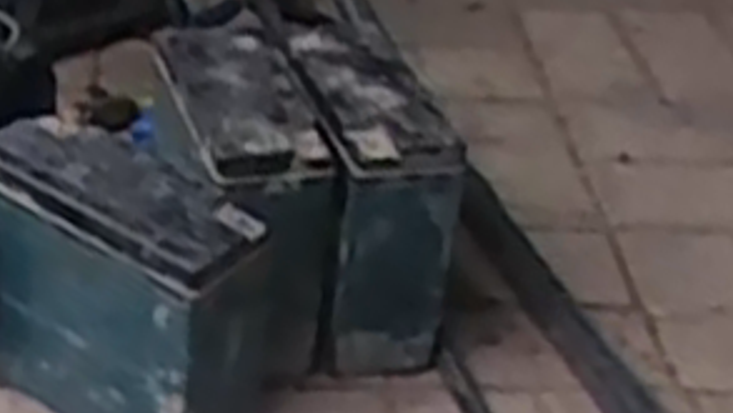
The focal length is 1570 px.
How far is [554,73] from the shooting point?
130.3 cm

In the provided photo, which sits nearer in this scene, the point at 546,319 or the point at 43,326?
the point at 43,326

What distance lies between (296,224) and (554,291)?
219 millimetres

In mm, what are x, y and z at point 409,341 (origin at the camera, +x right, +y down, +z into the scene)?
(26, 84, 981)

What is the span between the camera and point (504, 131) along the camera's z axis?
1214mm

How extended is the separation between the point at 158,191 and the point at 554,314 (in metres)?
0.301

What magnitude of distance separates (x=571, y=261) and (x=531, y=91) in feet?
0.709

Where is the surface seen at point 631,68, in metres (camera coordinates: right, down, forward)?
(0.213, -0.111, 1.296)

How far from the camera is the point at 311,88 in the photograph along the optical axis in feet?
3.135

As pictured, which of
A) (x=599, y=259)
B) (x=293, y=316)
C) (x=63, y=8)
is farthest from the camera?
(x=63, y=8)

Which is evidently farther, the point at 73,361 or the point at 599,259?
the point at 599,259

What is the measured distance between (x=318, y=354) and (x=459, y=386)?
88mm

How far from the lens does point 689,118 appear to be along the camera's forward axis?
126.5cm

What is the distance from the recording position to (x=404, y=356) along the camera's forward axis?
0.986m

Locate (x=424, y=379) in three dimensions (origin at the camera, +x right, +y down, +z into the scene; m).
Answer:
(0.036, 0.108, 0.989)

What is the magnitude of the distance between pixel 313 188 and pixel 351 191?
2.4 centimetres

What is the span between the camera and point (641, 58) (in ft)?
4.302

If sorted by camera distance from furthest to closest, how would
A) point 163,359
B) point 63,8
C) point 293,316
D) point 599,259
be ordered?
point 63,8, point 599,259, point 293,316, point 163,359

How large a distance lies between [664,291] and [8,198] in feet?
1.548

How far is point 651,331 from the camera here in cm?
106.9

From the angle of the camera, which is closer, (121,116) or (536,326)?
(536,326)

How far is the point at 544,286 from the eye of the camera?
3.430 feet

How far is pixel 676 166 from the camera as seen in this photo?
1.223 meters
